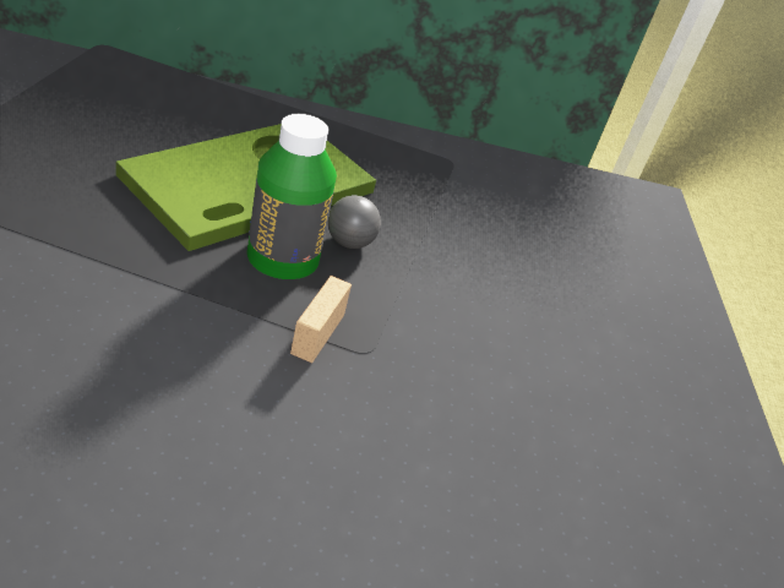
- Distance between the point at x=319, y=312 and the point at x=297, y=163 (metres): 0.098
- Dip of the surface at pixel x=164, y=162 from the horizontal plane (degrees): 0
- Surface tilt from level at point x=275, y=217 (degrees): 90
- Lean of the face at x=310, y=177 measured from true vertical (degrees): 32
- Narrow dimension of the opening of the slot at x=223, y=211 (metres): 0.015
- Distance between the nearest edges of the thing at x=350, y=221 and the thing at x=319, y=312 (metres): 0.060
